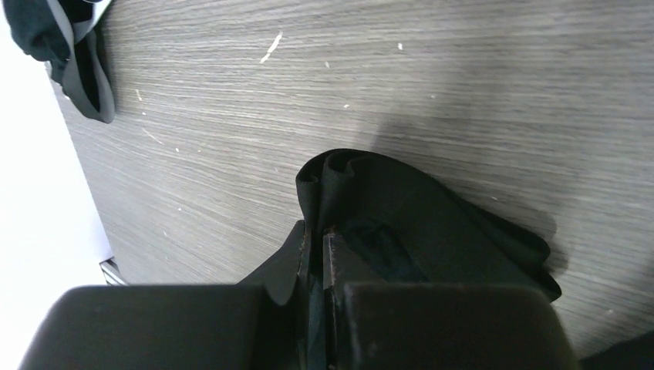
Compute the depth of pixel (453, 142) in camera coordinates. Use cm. That's 15.5 cm.
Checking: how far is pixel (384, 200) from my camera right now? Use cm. The depth is 16.4 cm.
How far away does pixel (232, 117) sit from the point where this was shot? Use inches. The depth is 9.6 in.
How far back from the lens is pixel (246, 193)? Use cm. Close to 26.9 cm.
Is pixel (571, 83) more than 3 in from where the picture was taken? Yep
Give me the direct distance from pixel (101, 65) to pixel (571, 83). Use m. That's roughly 0.398 m.
